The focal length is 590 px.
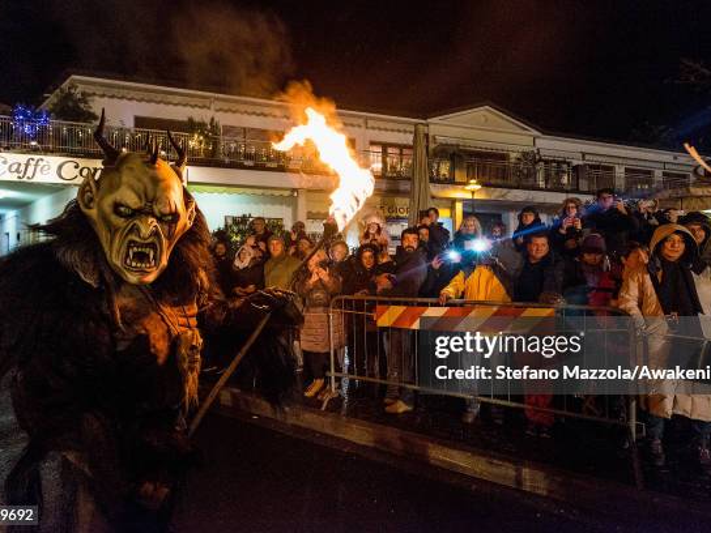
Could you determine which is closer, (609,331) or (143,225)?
(143,225)

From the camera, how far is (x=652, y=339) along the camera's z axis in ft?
17.6

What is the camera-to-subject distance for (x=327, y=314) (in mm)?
7644

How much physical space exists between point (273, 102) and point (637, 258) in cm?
1923

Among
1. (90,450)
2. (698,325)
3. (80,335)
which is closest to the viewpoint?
(90,450)

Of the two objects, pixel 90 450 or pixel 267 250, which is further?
pixel 267 250

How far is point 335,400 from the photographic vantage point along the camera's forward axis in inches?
293

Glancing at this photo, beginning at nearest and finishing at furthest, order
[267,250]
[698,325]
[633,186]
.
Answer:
1. [698,325]
2. [267,250]
3. [633,186]

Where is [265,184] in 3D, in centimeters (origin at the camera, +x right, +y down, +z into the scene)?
(-316, -289, 2098)

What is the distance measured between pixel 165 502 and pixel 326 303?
208 inches

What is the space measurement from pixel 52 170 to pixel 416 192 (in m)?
11.3

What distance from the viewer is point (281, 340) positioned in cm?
322

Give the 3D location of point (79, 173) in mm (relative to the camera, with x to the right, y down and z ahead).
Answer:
(-8364, -2827, 17891)

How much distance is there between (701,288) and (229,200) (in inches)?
734

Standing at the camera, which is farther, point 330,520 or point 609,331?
point 609,331

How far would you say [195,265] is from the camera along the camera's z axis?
2.87 metres

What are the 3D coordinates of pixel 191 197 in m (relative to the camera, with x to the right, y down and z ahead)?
(-0.78, -0.33, 2.82)

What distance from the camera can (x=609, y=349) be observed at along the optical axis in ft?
18.4

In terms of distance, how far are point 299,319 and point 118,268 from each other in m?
1.09

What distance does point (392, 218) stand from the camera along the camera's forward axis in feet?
77.8

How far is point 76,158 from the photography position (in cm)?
1787

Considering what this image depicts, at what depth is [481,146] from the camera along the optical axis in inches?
1072

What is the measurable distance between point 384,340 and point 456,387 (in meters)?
1.04
